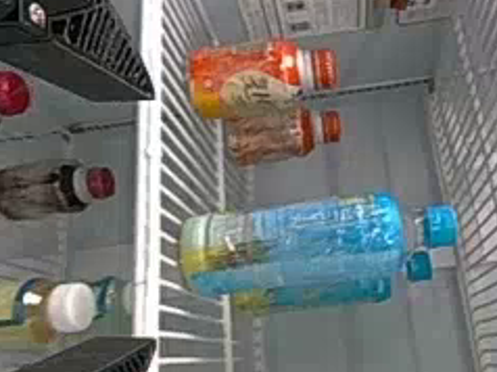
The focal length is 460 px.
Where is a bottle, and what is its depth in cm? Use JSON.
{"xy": [44, 189], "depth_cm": 51.3}
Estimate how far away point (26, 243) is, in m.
0.599
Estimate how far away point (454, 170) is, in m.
0.605
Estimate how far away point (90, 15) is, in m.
0.131
